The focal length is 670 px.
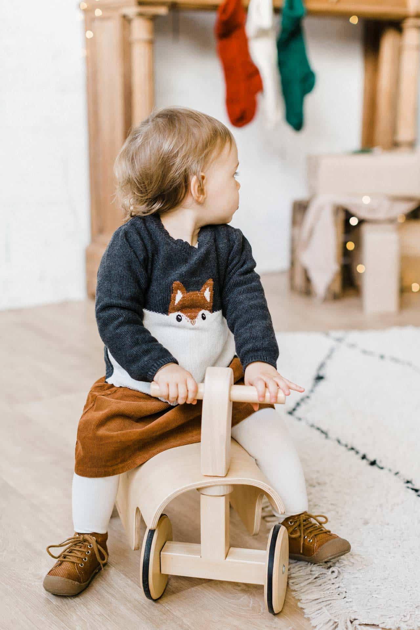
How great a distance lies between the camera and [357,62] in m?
2.94

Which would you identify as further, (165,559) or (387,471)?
(387,471)

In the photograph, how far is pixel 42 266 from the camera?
2.33 m

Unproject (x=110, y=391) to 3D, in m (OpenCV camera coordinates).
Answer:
(-0.13, 0.10, 0.90)

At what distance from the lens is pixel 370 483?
1.10 meters

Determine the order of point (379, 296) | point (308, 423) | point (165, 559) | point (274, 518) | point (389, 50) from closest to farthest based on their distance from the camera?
point (165, 559) < point (274, 518) < point (308, 423) < point (379, 296) < point (389, 50)

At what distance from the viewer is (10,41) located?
6.97 ft

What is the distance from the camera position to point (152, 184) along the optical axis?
2.91 feet

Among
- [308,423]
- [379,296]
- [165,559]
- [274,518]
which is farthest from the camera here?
[379,296]

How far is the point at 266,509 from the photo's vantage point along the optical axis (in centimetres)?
104

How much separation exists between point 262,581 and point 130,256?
17.0 inches

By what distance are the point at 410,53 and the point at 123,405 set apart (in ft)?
7.53

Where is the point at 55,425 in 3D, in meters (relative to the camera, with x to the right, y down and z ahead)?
(-0.31, 0.22, 1.35)

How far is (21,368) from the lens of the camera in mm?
1696

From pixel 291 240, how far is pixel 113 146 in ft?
2.46

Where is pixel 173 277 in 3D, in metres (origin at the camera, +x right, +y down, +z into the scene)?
(-0.05, -0.05, 0.88)

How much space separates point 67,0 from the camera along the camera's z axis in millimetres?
2195

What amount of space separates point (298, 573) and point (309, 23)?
2.48m

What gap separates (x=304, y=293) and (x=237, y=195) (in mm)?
1617

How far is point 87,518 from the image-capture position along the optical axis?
0.87m

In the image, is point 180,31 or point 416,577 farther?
point 180,31

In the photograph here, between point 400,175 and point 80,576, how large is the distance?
6.09 feet

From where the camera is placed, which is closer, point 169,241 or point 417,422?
point 169,241
